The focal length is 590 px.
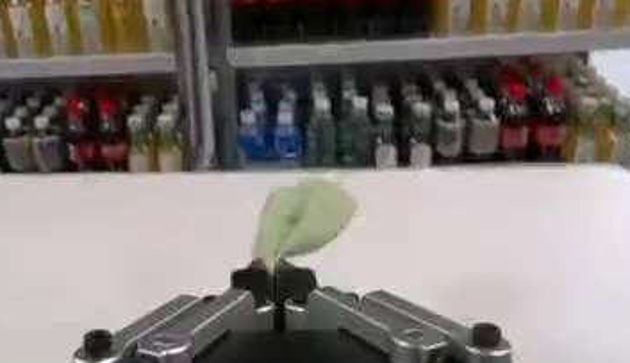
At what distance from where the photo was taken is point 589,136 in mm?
1333

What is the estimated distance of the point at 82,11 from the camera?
1.20 metres

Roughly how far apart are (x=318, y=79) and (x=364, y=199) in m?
0.97

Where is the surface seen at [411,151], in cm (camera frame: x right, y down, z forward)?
(21.0, -6.8, 133.7)

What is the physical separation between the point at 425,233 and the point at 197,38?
786 millimetres

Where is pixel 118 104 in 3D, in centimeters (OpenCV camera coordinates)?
(-45.3, -17.6, 132.0)

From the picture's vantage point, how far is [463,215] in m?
0.50

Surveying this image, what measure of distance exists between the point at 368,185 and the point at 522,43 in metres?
0.82

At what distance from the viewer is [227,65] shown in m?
1.24

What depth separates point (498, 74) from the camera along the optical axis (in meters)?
1.42

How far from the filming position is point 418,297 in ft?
1.35

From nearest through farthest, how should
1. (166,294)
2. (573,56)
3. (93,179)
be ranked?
(166,294)
(93,179)
(573,56)

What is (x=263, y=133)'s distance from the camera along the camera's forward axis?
133.4cm

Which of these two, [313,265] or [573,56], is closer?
[313,265]

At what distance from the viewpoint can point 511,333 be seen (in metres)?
0.38

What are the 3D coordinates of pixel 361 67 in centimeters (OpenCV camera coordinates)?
(11.3, -28.7, 149.3)

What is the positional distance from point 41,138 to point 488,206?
109.9cm

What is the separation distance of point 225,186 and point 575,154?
1034 millimetres

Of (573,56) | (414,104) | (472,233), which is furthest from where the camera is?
(573,56)

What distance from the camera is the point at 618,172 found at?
1.856 ft

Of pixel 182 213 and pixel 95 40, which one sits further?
pixel 95 40

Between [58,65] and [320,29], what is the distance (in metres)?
0.57

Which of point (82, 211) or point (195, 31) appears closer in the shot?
point (82, 211)
